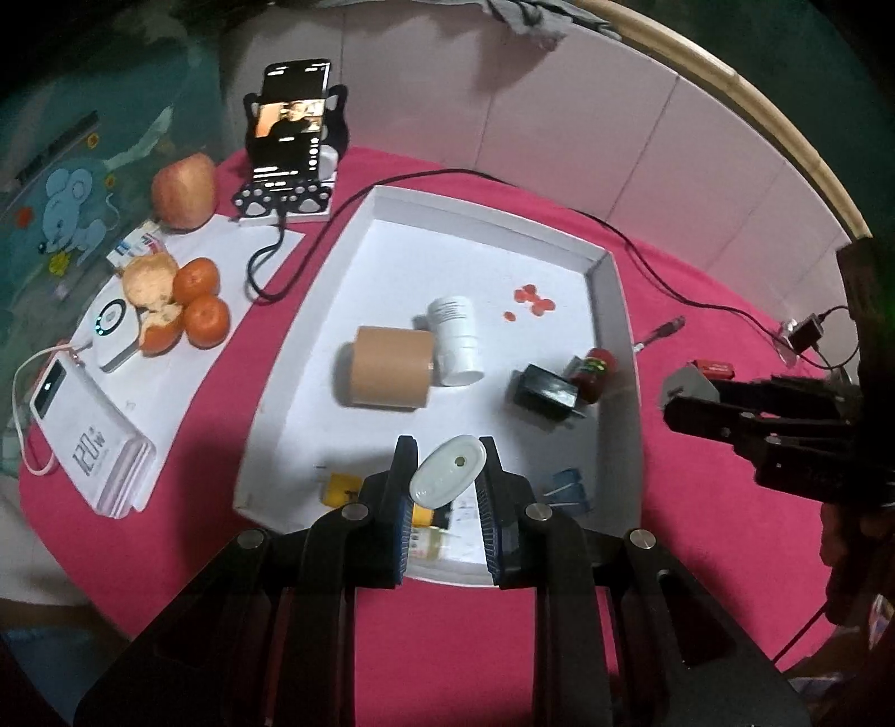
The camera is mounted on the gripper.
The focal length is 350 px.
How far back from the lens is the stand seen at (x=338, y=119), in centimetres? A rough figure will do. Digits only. 30
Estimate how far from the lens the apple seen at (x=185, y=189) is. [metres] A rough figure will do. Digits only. 0.24
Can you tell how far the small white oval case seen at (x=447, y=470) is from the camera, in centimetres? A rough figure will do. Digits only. 9
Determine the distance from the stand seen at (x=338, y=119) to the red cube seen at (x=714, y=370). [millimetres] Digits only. 506
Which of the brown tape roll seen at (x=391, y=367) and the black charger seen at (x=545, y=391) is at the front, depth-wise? brown tape roll
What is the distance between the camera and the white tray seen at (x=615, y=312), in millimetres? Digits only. 290
